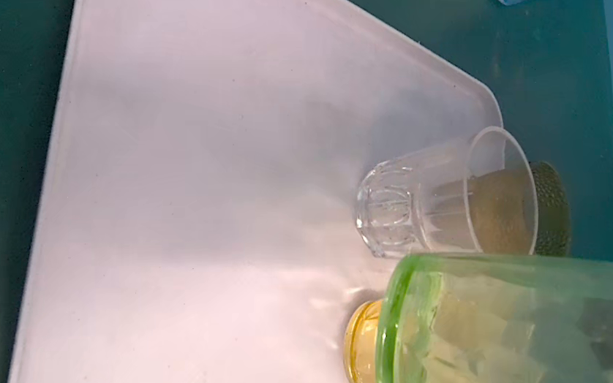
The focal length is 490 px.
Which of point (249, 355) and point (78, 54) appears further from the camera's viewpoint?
point (249, 355)

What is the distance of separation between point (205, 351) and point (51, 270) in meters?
0.085

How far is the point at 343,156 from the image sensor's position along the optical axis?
32.9 centimetres

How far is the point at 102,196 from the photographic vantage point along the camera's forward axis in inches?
8.67

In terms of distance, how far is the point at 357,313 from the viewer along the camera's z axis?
1.057 feet

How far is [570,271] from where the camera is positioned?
6.65 inches

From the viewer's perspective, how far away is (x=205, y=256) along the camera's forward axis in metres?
0.255

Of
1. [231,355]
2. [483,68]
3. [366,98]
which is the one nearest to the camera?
[231,355]

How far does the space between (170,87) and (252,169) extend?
6.2 centimetres

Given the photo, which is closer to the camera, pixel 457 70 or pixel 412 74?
pixel 412 74

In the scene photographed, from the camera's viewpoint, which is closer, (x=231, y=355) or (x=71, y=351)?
(x=71, y=351)

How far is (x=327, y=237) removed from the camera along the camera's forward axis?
0.313m

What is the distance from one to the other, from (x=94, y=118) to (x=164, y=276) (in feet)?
0.253

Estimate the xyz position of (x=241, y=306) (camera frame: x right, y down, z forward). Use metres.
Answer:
(-0.035, 0.057, 0.267)

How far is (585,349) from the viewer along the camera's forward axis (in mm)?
154

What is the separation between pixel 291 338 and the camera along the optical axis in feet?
0.946

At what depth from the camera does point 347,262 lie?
12.70 inches

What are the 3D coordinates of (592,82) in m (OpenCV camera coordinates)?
(0.377, -0.134, 0.652)

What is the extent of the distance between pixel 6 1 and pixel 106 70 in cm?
4.7

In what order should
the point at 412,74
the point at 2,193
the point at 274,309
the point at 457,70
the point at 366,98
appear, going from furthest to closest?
1. the point at 457,70
2. the point at 412,74
3. the point at 366,98
4. the point at 274,309
5. the point at 2,193

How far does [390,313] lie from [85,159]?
147 mm

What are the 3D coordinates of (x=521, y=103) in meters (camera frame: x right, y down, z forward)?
(0.223, -0.085, 0.514)

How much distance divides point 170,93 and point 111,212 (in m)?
0.063
